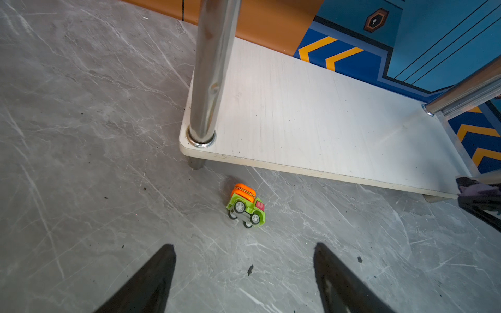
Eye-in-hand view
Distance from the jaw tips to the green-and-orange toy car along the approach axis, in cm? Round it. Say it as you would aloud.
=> Ten centimetres
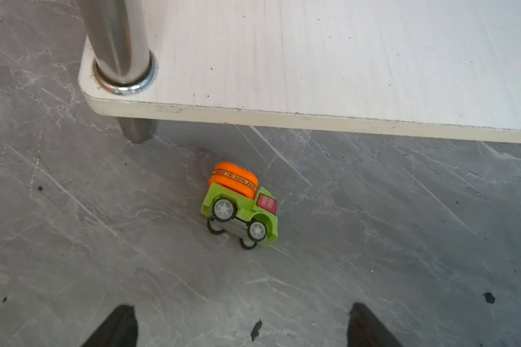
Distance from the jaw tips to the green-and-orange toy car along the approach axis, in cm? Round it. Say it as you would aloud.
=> Nine centimetres
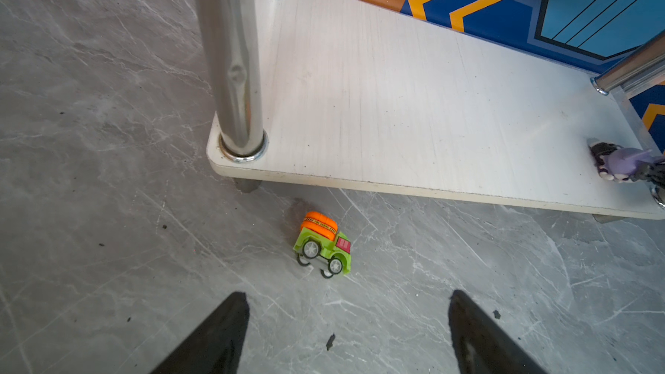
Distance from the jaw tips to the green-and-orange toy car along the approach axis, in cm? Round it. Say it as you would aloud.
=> Nine centimetres
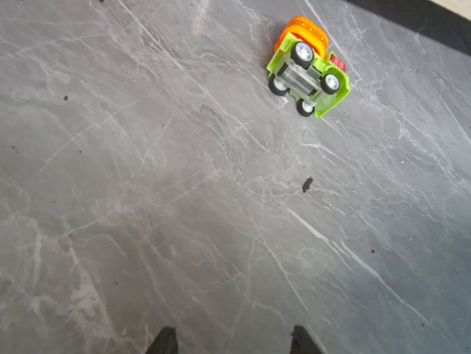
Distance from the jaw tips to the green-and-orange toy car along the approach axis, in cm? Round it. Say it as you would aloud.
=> Ten centimetres
